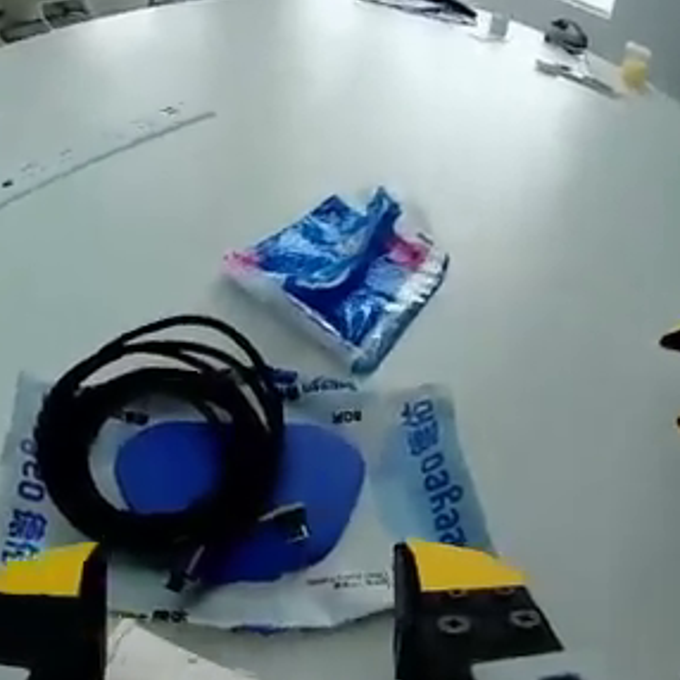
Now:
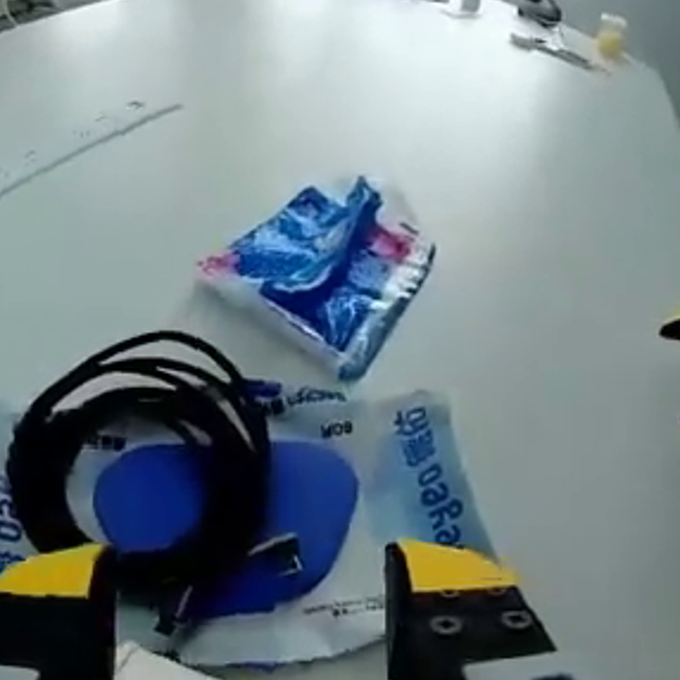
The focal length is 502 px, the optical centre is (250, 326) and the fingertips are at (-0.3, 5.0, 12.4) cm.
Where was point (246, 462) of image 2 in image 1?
[262, 441]
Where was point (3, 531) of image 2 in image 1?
[26, 491]
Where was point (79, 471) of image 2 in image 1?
[102, 442]
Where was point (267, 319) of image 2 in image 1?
[288, 315]
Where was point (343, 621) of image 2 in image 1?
[344, 594]
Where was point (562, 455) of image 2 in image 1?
[561, 454]
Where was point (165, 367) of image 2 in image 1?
[189, 350]
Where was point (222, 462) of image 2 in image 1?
[239, 440]
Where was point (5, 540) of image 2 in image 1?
[28, 500]
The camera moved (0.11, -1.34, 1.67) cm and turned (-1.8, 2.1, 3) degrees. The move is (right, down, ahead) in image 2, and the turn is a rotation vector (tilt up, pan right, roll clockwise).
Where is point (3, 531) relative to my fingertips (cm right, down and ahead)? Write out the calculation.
In image 1: (26, 491)
Lens distortion: too large to triangulate
Depth by eye ≈ 17.5 cm
Right of the camera ≈ -10.1 cm
Down from the camera ≈ 8.4 cm
From the fingertips = (right, down, depth) − fingertips = (-10.1, 8.4, 17.5) − (-0.3, 5.0, 12.4) = (-9.8, 3.4, 5.1) cm
Would closing now pinch that exact spot? no
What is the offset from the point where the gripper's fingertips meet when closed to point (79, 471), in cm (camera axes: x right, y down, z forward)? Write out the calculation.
In image 1: (102, 442)
Lens distortion: too large to triangulate
Depth by eye ≈ 20.2 cm
Right of the camera ≈ -7.4 cm
Down from the camera ≈ 6.3 cm
From the fingertips = (right, down, depth) − fingertips = (-7.4, 6.3, 20.2) − (-0.3, 5.0, 12.4) = (-7.1, 1.3, 7.8) cm
Would closing now pinch that exact spot? no
